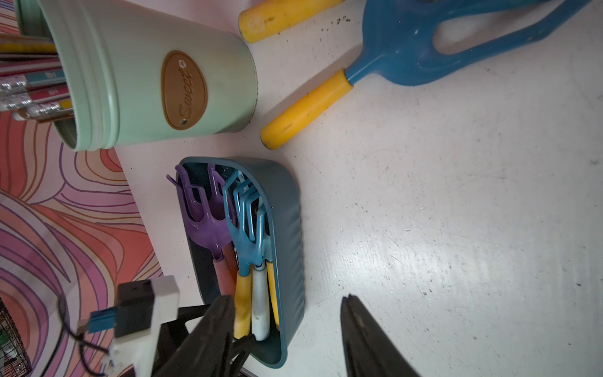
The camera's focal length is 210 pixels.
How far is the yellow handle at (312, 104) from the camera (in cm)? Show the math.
Real size ≈ 9.7 cm
Edges: (263, 143), (346, 79)
Apparent size = √((346 − 263)² + (143 − 79)²) = 105 px
Depth = focal length × real size / apparent size = 210 × 9.7 / 105 = 19.4 cm
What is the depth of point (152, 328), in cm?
19.0
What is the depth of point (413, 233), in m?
0.184
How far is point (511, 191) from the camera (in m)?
0.140
